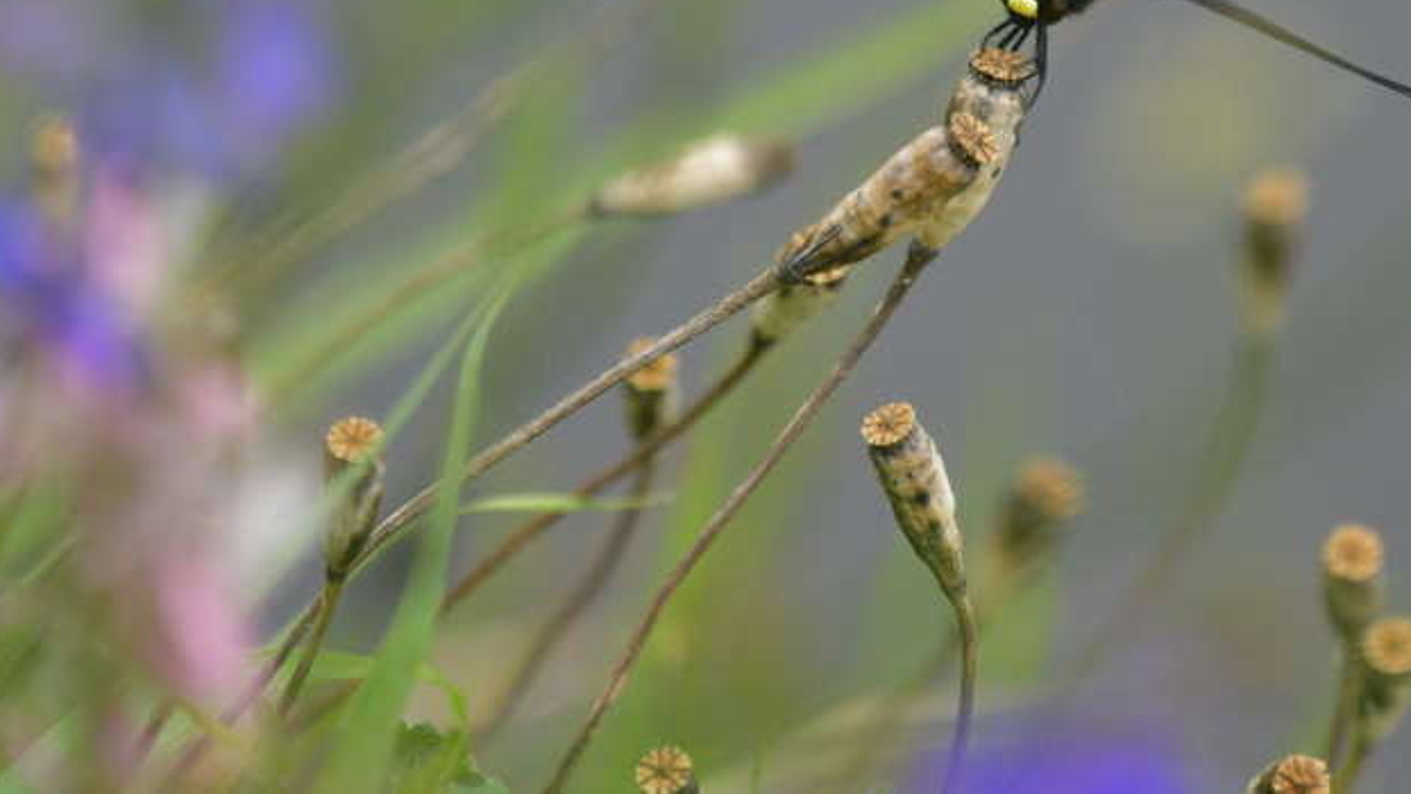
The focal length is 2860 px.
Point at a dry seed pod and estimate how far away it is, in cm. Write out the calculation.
Position in the image: (917, 491)
Edges: (883, 407), (958, 593)
Apparent size = √((958 − 883)² + (593 − 407)²) = 201 px
Real size ≈ 1.3 cm
Depth = focal length × real size / apparent size = 2860 × 1.3 / 201 = 18.5 cm
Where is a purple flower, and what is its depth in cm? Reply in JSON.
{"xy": [51, 277], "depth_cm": 22.2}
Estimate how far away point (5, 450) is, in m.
0.20
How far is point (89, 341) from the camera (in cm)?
22.1
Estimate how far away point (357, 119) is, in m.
0.30
